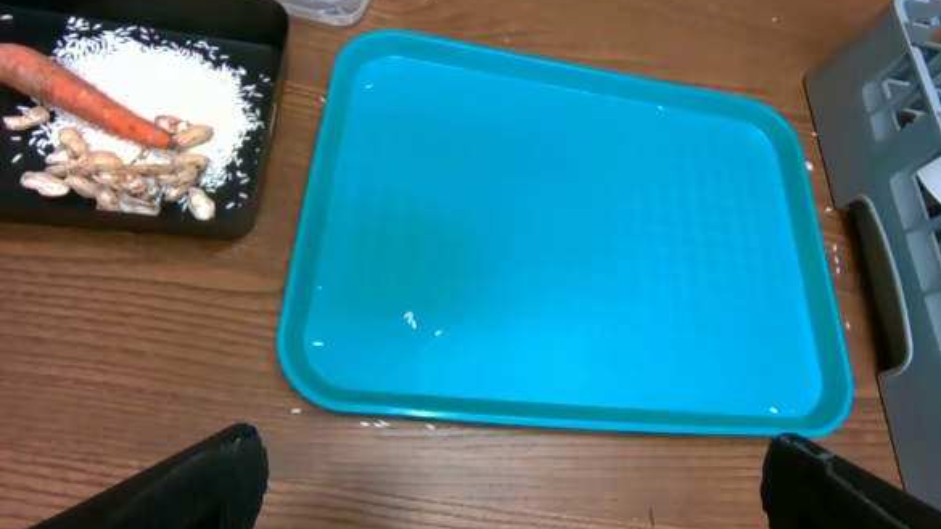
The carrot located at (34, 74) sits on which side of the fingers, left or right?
Left

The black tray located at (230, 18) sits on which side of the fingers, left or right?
Left

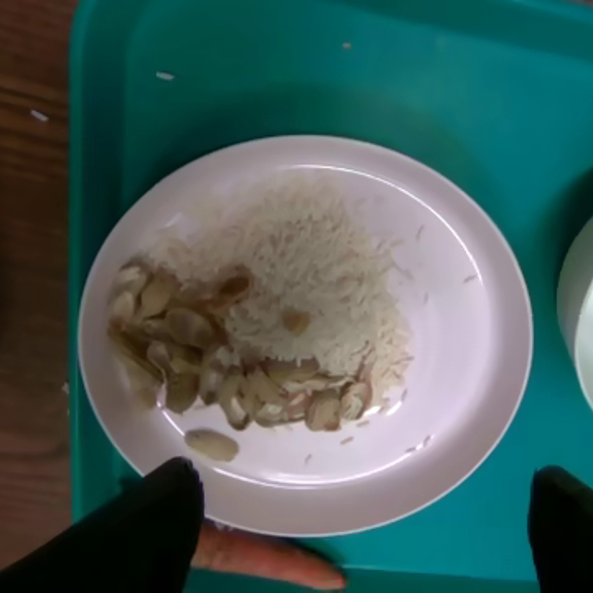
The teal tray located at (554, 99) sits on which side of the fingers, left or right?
Right

